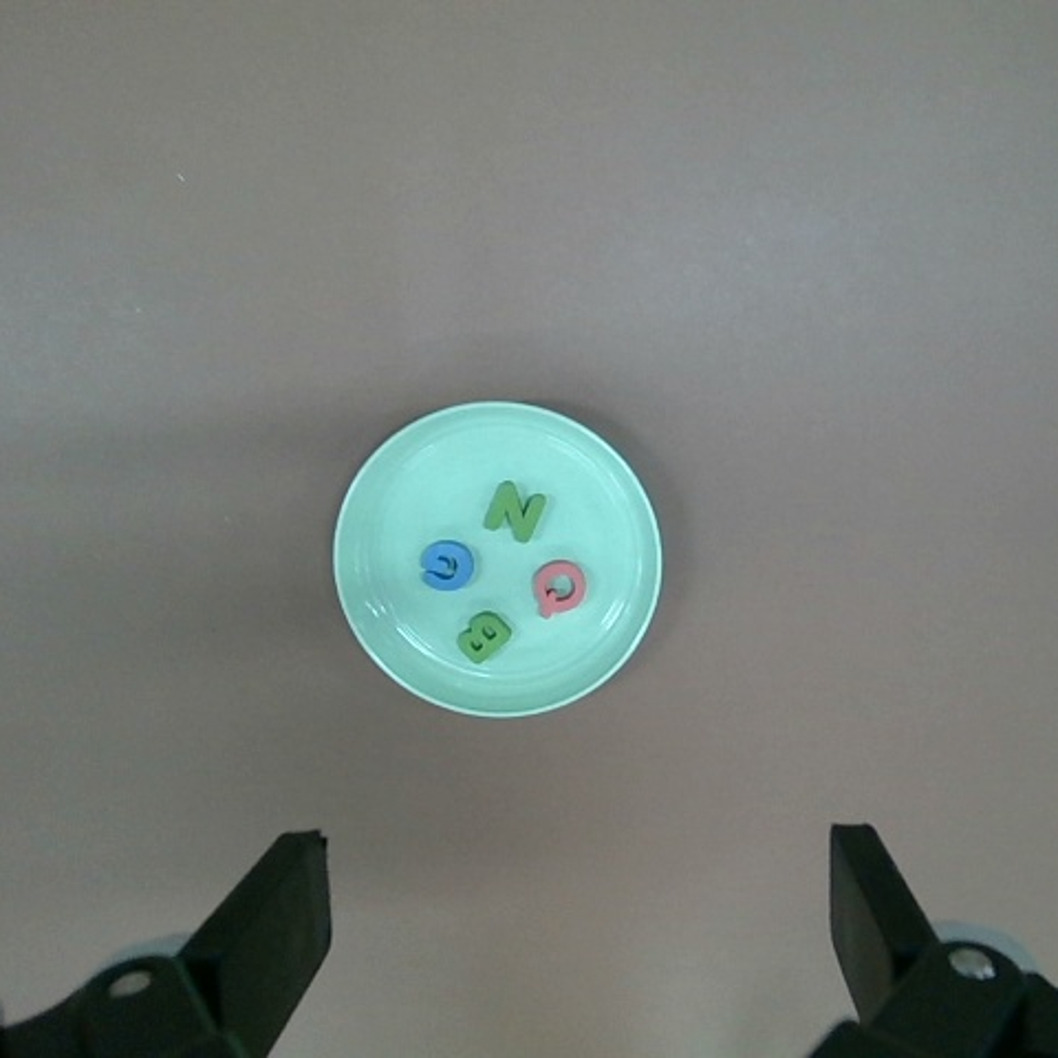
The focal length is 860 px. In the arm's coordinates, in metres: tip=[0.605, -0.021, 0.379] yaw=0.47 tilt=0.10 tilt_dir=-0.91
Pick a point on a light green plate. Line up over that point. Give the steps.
Light green plate: pixel (426, 486)
Going straight down, the gripper lands at: (600, 502)
Offset right in the picture ≈ -0.107 m
Offset up in the picture ≈ 0.013 m
Picture right, in the arm's axes = (cos(yaw), sin(yaw)) = (cos(0.47), sin(0.47)) = (0.892, 0.453)
Picture up, in the arm's axes = (-sin(yaw), cos(yaw)) = (-0.453, 0.892)
Move = offset right * picture right + offset up * picture up = -0.107 * (0.892, 0.453) + 0.013 * (-0.453, 0.892) = (-0.101, -0.037) m
Goal = tip + move = (0.605, -0.021) + (-0.101, -0.037) = (0.504, -0.058) m
Distance to move = sqrt((-0.101)^2 + (-0.037)^2) = 0.108 m
Already lined up (within 0.02 m)? 0.108 >= 0.02, so no
